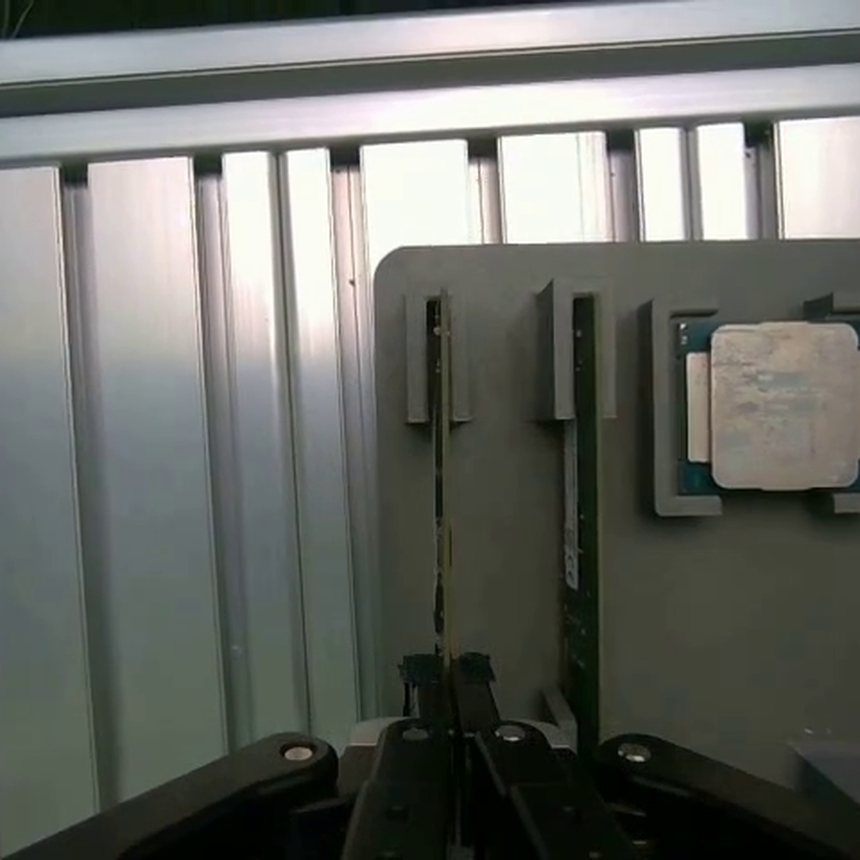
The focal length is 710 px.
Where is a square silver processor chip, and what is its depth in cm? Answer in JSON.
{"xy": [780, 404], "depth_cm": 18.0}
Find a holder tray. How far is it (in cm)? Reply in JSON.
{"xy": [726, 608], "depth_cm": 19.5}
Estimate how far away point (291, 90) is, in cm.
20.6
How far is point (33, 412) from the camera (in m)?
0.207
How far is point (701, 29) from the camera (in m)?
0.202
